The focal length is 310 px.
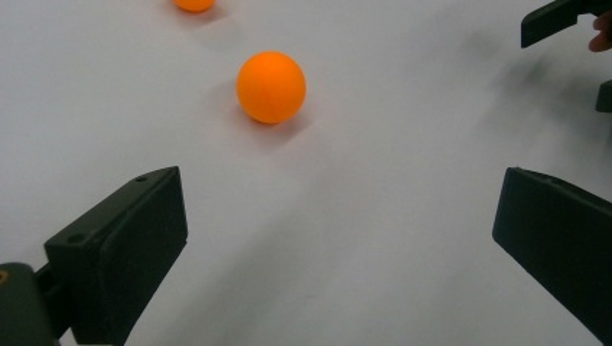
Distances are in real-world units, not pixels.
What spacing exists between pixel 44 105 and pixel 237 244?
0.133m

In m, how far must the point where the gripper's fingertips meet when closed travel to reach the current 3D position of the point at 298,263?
0.061

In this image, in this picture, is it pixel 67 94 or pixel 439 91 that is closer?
pixel 67 94

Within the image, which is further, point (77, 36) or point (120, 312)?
point (77, 36)

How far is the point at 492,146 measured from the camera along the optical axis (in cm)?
22.5

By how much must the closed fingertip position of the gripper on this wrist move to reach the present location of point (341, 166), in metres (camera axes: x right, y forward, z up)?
(0.011, 0.077, 0.006)

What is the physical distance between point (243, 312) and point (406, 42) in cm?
24.7

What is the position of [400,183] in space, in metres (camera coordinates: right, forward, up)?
(0.057, 0.191, -0.006)

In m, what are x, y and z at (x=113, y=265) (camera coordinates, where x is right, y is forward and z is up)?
(-0.038, 0.061, -0.018)

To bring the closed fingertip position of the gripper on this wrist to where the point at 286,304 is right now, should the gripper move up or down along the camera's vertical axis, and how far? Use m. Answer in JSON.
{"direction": "down", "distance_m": 0.058}

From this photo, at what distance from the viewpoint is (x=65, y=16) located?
0.208m

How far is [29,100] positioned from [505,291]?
0.919 feet

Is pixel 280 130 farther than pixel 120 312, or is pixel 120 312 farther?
pixel 280 130

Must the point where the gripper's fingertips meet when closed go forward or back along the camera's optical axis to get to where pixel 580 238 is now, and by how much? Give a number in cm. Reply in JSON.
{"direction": "back", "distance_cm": 4.2}

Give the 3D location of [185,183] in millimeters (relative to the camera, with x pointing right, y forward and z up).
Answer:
(-63, 163, -6)

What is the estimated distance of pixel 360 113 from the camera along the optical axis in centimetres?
21.5

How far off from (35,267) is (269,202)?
0.339 feet

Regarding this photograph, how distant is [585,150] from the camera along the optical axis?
0.241 m

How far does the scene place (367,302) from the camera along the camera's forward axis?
0.494 ft

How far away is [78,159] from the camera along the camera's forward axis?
0.158 m

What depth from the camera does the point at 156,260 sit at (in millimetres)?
77

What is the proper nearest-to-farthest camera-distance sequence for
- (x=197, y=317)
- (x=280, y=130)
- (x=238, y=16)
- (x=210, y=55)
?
(x=197, y=317), (x=280, y=130), (x=210, y=55), (x=238, y=16)

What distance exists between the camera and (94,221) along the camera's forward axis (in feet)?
0.206

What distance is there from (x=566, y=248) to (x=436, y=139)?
0.154 m

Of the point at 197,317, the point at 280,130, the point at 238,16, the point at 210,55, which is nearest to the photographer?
the point at 197,317

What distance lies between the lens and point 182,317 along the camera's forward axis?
132 mm
